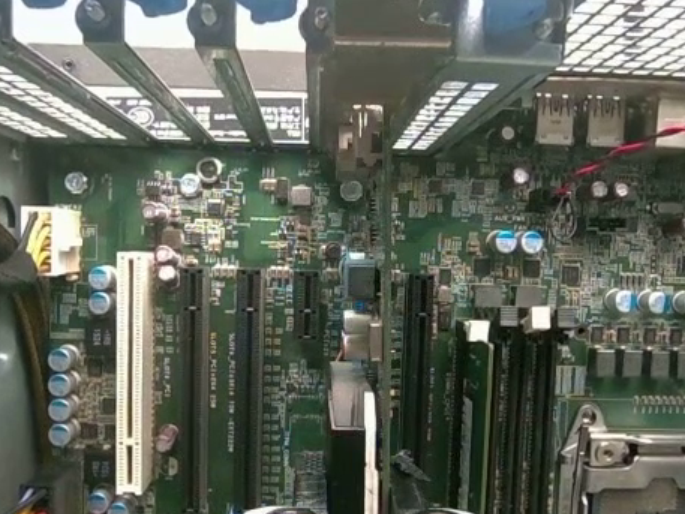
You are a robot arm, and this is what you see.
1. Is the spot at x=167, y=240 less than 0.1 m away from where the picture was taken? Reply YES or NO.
NO
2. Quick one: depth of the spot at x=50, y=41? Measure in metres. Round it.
Approx. 0.11 m
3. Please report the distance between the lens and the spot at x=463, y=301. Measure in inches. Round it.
Approx. 9 in
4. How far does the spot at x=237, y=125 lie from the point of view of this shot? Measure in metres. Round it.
Approx. 0.18 m
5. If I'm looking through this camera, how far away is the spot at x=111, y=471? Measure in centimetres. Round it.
Approx. 21 cm
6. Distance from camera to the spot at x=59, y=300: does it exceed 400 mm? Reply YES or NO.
NO
